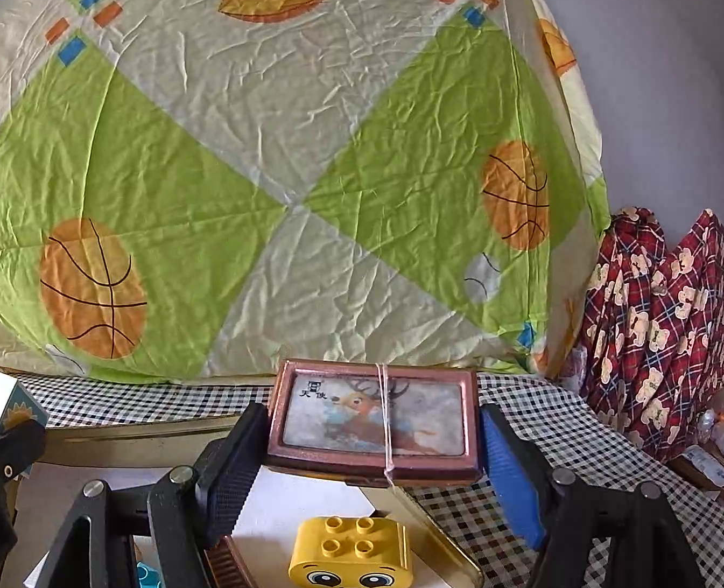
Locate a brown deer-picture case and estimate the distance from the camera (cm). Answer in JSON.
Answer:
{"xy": [372, 416], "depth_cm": 10.5}

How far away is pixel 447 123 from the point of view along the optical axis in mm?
377

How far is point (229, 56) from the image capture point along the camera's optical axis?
0.927 ft

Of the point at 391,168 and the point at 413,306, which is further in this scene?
the point at 413,306

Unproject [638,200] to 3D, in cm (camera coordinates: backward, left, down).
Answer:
(-53.5, -62.1, -23.0)

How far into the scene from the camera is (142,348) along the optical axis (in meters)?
0.310

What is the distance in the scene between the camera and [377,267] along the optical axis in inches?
14.99

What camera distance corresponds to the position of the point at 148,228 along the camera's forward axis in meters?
0.293

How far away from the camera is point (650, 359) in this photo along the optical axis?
1.498 feet

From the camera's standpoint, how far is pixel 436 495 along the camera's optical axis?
22.1cm

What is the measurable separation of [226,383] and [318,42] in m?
0.425

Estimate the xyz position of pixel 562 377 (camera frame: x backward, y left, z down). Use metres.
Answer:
(-0.548, -0.393, 0.157)

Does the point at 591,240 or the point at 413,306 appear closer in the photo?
the point at 413,306

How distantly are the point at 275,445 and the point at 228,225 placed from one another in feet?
0.913

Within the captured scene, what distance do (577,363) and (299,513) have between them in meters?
0.567

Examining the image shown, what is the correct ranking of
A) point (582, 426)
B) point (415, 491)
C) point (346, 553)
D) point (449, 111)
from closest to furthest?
point (346, 553) < point (415, 491) < point (582, 426) < point (449, 111)

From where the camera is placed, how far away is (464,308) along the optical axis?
1.403ft

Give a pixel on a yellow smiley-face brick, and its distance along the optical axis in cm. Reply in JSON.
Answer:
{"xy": [351, 555], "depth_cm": 12.0}

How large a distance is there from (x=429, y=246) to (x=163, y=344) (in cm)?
33.2
